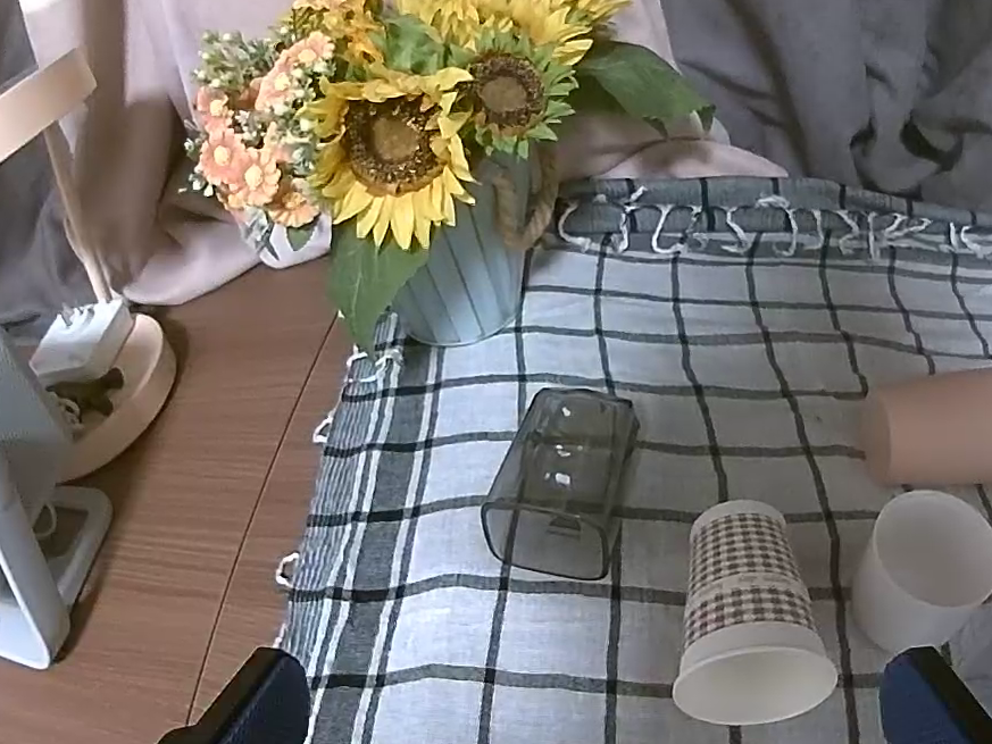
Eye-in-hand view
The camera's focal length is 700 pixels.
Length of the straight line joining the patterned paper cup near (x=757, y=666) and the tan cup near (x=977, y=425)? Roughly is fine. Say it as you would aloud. Twenty-one centimetres
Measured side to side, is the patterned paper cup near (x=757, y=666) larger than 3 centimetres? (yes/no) Yes
